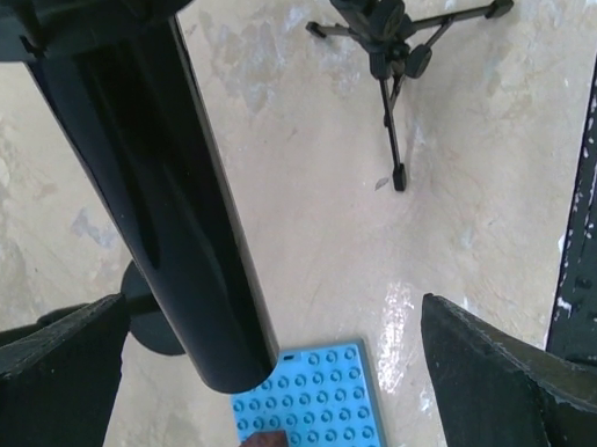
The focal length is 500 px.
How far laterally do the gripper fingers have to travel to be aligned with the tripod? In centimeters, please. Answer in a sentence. My estimate is 5.0 centimeters right.
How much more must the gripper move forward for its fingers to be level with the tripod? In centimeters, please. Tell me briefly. Estimated 16.8 centimeters.
